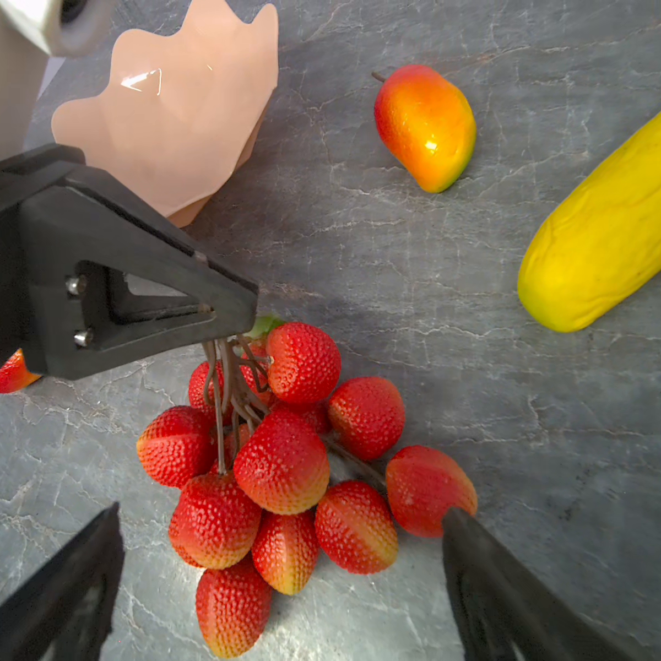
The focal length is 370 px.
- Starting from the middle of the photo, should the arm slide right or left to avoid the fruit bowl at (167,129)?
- Right.
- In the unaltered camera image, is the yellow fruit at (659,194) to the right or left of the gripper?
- Right.
